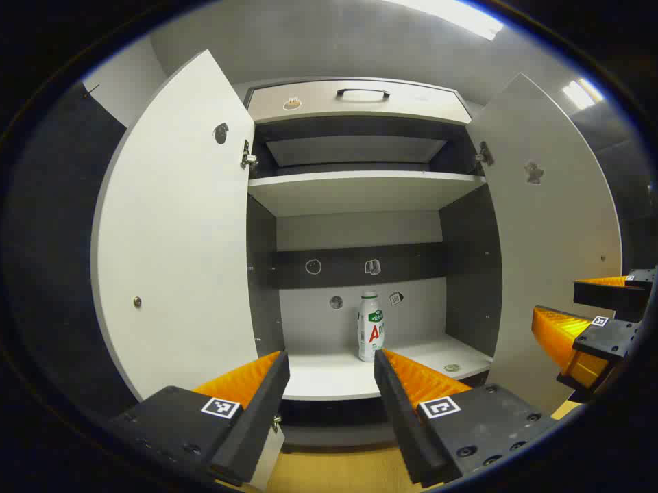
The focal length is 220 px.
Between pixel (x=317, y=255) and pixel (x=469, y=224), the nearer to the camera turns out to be pixel (x=469, y=224).
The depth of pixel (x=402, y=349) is 514 millimeters.
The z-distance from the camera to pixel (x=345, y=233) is 612 millimeters.
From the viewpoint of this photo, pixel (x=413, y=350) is 493 millimeters away.
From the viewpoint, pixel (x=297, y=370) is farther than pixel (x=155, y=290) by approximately 313 millimeters.
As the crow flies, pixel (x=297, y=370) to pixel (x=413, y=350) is 306 millimeters.
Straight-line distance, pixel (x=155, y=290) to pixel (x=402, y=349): 583 millimeters.
